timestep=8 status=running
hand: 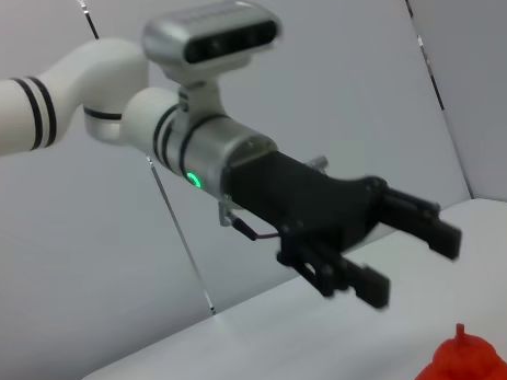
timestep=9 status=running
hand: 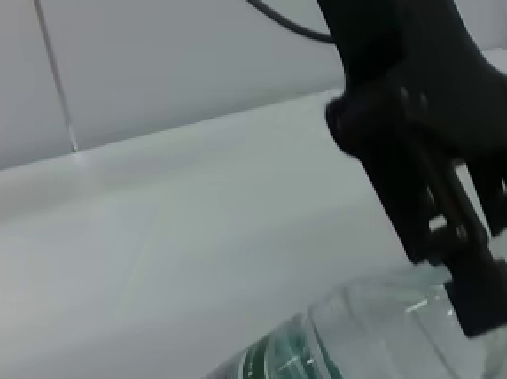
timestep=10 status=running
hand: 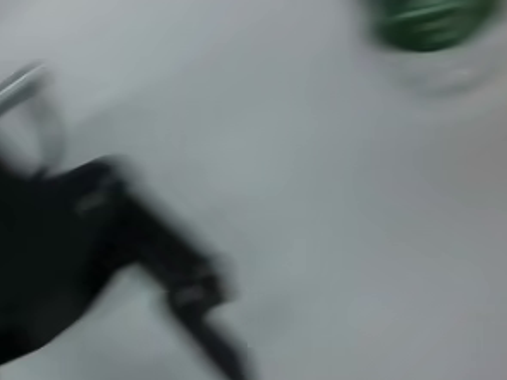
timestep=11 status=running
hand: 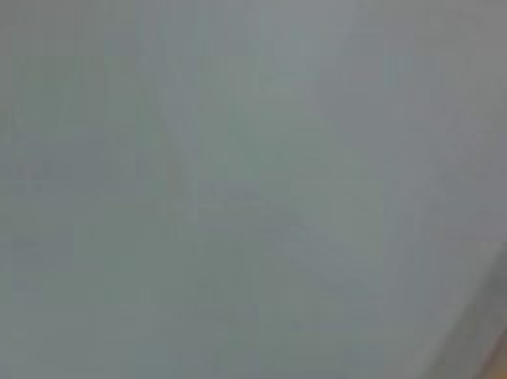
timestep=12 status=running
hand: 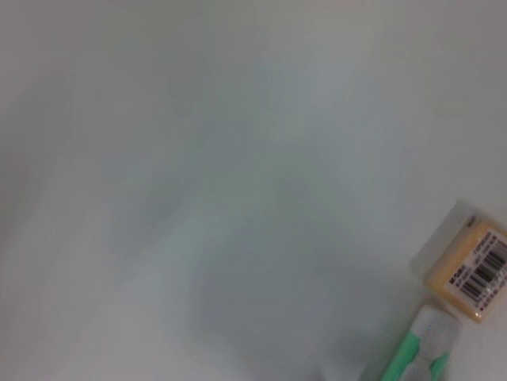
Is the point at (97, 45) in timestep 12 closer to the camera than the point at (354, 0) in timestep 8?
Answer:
Yes.
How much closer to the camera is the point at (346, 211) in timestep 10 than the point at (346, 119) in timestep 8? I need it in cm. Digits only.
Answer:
48.6
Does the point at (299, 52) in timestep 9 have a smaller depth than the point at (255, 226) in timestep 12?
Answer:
No.
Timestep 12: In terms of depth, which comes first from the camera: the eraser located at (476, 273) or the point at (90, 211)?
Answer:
eraser located at (476, 273)
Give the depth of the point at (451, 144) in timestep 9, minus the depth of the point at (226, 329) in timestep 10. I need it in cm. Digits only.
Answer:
-9.5
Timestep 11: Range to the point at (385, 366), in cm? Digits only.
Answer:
19.1
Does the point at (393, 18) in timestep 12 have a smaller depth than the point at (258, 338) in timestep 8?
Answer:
Yes.
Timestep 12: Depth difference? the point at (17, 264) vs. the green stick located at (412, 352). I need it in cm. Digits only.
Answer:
3.0
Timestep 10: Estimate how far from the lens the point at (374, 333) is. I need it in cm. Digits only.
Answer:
39.4
